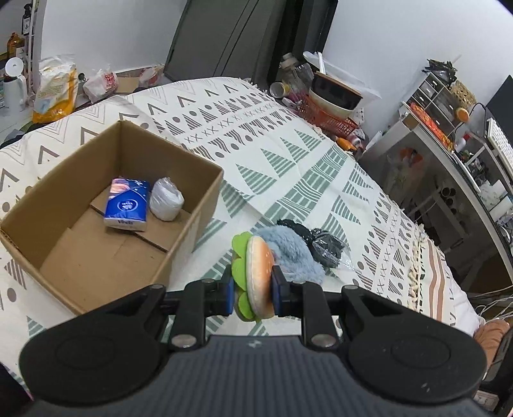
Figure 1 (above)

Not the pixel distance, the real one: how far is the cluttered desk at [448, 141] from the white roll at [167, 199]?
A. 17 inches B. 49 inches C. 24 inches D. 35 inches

D

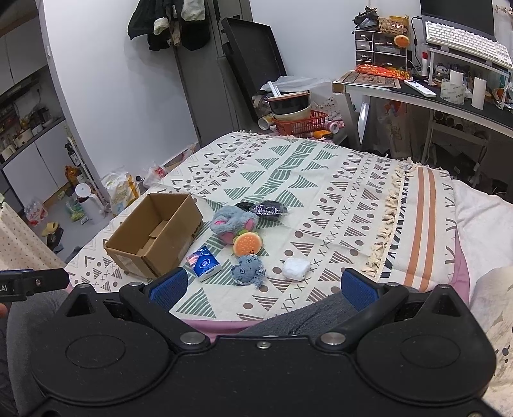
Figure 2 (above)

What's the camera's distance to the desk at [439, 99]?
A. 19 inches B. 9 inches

A

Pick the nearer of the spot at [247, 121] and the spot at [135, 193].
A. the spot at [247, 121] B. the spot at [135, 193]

A

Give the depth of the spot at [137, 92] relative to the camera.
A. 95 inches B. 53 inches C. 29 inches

B

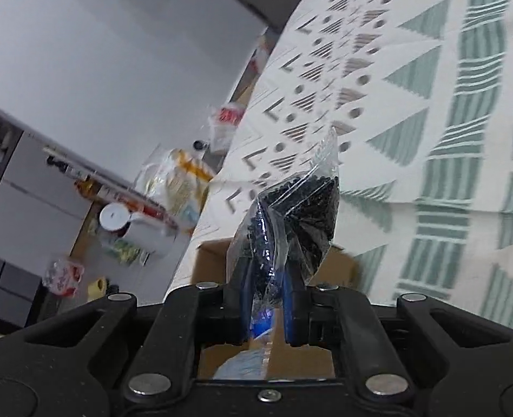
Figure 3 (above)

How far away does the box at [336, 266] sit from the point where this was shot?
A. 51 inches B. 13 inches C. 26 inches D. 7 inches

B

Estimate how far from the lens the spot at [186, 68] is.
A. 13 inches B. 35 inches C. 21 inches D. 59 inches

D

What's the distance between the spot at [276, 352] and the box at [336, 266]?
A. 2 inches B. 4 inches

B

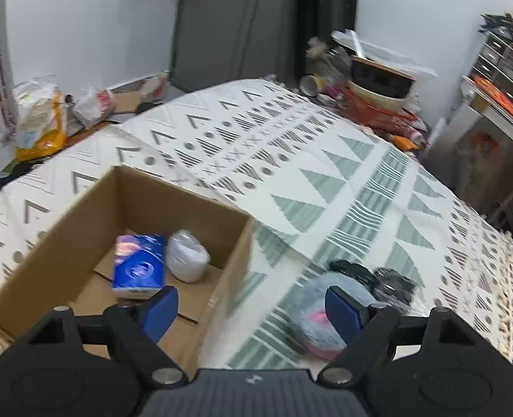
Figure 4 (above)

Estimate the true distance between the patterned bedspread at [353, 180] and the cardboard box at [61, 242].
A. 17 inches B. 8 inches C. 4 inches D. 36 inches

A

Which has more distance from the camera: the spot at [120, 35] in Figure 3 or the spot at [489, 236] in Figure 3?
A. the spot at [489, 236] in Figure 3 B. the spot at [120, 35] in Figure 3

B

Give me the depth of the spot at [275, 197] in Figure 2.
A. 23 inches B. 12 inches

A

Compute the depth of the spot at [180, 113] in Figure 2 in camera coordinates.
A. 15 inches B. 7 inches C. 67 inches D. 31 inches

C

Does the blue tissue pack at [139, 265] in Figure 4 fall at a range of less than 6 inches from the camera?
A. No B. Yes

A

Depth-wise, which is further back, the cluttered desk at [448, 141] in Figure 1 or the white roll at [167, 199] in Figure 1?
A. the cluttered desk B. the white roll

A

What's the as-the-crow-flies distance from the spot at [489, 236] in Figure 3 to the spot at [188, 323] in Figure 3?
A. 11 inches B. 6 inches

A

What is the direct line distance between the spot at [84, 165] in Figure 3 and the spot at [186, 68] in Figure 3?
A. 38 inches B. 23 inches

B

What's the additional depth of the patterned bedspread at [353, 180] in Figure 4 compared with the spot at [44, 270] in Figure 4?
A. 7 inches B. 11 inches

B

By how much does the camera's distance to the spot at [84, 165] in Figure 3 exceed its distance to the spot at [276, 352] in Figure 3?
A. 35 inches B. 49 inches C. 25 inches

B

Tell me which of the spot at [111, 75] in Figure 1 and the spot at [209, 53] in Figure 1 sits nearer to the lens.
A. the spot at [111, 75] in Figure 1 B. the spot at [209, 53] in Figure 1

A

